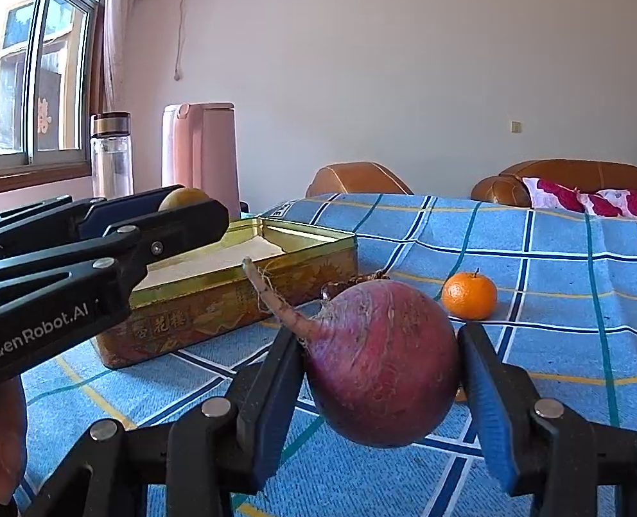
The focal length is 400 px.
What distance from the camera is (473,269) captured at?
418 millimetres

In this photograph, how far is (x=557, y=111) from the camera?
2.632m

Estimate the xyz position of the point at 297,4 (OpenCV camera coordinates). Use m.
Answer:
(-0.206, -1.746, 2.334)

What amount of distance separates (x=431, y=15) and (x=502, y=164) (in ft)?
4.193

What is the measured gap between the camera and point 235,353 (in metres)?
0.280

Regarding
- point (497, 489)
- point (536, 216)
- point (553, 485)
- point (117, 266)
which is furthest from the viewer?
point (536, 216)

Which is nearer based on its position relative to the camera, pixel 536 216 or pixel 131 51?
pixel 536 216

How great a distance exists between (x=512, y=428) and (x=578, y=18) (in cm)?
386.8

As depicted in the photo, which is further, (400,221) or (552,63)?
(552,63)

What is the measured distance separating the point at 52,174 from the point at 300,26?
6.071 feet

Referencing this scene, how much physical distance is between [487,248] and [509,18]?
9.894 ft

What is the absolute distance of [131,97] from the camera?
2422mm

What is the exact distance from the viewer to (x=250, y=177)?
2652mm

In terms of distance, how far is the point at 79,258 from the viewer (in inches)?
4.37

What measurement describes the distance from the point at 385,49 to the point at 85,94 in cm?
203.9

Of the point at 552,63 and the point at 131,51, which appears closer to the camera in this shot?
the point at 131,51

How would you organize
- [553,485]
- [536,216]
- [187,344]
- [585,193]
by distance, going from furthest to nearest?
[585,193] → [536,216] → [187,344] → [553,485]

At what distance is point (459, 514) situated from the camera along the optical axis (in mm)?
129

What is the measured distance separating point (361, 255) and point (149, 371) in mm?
301

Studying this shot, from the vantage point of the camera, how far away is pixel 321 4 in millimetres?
2340

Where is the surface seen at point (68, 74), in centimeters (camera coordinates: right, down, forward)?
(-159.3, -106.1, 187.4)

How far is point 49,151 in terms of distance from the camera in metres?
1.634

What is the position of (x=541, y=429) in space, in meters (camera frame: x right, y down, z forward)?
(0.044, 0.037, 0.067)
